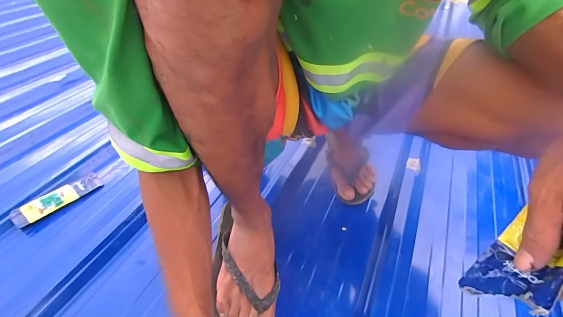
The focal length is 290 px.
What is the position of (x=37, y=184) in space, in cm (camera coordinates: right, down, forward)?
(-56.7, 6.1, 69.8)

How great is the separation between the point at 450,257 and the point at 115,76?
56.6cm

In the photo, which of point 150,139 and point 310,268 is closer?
point 150,139

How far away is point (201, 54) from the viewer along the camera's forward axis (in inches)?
6.97

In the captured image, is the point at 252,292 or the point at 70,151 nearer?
the point at 252,292

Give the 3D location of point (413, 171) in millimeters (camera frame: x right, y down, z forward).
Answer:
(292, 30, 643)

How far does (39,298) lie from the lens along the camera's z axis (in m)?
0.48

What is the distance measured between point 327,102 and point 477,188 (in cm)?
44.1

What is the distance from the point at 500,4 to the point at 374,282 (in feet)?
1.32

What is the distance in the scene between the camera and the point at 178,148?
28.6 cm

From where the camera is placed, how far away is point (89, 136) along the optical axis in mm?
859

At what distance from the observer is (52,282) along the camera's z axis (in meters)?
0.50

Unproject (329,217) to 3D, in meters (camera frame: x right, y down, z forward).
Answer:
(0.099, 0.121, 0.605)

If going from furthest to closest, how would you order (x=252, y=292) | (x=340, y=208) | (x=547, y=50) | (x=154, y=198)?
(x=340, y=208)
(x=252, y=292)
(x=154, y=198)
(x=547, y=50)

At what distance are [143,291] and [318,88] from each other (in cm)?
44.0

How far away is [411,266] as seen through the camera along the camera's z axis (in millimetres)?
506

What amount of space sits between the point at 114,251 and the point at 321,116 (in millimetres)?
461

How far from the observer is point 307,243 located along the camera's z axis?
565 millimetres

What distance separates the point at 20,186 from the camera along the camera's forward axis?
2.309 ft

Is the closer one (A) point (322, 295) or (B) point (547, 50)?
(B) point (547, 50)

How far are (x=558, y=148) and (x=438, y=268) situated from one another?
0.37 m

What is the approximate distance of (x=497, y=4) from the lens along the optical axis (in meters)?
0.29

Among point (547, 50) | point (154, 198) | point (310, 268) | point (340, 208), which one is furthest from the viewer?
point (340, 208)
